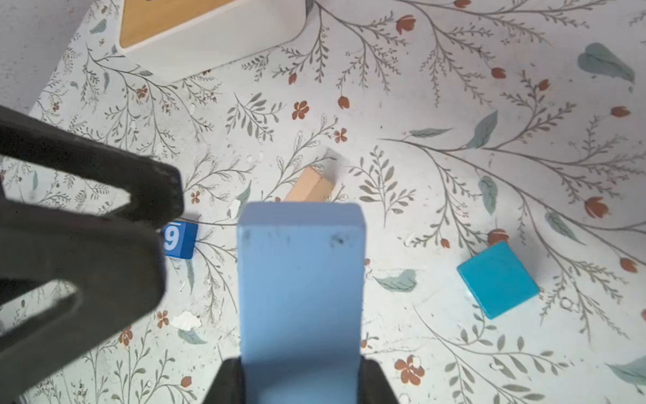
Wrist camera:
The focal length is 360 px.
**farther from camera: the spot at (31, 32) or the spot at (240, 73)?**
spot at (31, 32)

**Along the optical axis, what's the offset from the spot at (329, 236) to the spot at (453, 23)? Answer in cm. Just the number.**
18.7

**please estimate depth for the spot at (74, 254)
Answer in cm. Just the number.**
6.3

**Judging from the image, how far is the spot at (453, 23) from the spot at (554, 354)? Answer in cm. Just the number.**
21.1

**How much distance separates the camera from the spot at (554, 354)? Answer in cm. Just the number.**
21.2

**How far back from the lens is the spot at (439, 326)? Answer in cm. Just the number.**
23.6

**Say how far the spot at (240, 73) is from the spot at (31, 32). Answer in cm. Just the number.**
40.3

**How far do you reckon the spot at (74, 254) is from the spot at (329, 236)? Answer in cm. Just the number.**
4.9

